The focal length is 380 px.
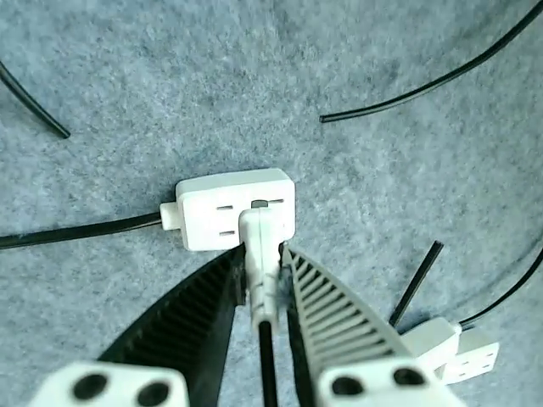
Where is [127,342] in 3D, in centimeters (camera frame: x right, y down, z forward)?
(-3.2, 3.1, 8.5)

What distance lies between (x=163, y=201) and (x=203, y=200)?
22mm

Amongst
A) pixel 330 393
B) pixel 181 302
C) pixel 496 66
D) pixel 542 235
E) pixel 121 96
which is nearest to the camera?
pixel 330 393

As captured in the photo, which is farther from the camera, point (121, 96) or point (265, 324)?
point (121, 96)

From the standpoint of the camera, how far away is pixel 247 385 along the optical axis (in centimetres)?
22.9

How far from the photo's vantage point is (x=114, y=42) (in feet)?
0.450

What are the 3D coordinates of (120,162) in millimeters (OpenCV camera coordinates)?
(-61, -17, 154)

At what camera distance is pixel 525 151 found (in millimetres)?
235

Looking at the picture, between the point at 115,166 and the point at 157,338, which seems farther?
the point at 115,166

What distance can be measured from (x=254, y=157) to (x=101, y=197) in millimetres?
66

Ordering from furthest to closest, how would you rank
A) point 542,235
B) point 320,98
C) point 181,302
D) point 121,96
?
point 542,235 → point 320,98 → point 121,96 → point 181,302

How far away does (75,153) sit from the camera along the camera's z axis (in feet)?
0.483

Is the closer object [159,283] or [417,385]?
[417,385]

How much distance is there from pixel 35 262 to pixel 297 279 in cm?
11.6

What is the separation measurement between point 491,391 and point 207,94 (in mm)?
360

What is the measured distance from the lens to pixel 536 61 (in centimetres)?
21.1

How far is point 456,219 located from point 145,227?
7.16 inches

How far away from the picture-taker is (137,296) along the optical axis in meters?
0.181

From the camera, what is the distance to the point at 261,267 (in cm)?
12.0

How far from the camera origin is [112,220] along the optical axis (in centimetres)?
16.2

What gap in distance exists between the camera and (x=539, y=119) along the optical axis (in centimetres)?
22.9

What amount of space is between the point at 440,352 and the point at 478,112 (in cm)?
15.2

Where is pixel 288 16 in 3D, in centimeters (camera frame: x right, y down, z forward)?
(0.7, -7.5, 15.5)
